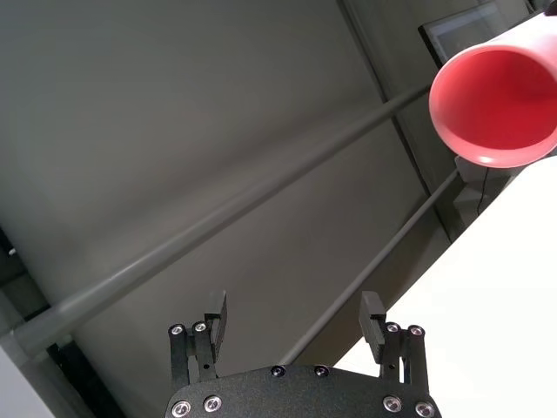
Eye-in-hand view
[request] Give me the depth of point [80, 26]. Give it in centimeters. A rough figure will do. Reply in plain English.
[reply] From the viewpoint of this photo, point [80, 26] is 78 cm away.
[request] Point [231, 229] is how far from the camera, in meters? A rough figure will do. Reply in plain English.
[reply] Point [231, 229] has a depth from the camera of 0.90 m.
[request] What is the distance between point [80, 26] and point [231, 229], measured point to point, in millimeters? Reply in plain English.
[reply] The segment joining point [80, 26] and point [231, 229] has a length of 594 mm.
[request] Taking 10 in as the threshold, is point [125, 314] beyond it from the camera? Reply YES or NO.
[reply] YES
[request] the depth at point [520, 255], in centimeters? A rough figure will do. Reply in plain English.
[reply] Point [520, 255] has a depth from the camera of 49 cm.
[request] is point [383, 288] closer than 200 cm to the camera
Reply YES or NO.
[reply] YES
